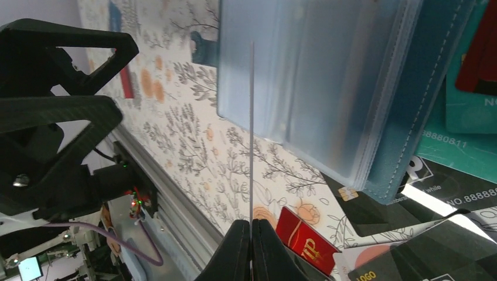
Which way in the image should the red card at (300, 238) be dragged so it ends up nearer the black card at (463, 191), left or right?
Right.
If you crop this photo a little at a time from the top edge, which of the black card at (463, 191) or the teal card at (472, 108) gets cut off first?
The teal card.
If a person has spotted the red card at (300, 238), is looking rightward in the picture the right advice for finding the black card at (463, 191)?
Yes.
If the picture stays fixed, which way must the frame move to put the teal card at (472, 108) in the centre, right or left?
Right.
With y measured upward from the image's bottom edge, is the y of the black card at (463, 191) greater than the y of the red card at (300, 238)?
Yes.
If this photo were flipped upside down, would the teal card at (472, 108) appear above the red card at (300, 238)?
No.
